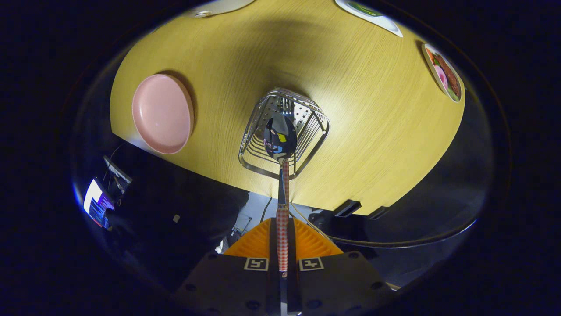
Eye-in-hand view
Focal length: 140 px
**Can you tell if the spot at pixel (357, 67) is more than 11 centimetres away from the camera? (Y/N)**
Y

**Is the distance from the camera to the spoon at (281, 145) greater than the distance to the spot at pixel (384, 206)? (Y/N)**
N

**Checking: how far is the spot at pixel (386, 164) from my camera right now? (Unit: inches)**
10.5

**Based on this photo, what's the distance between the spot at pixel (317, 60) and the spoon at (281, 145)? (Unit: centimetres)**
15.9

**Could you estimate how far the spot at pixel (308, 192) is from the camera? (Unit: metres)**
0.340

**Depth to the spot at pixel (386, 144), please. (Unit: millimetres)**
234

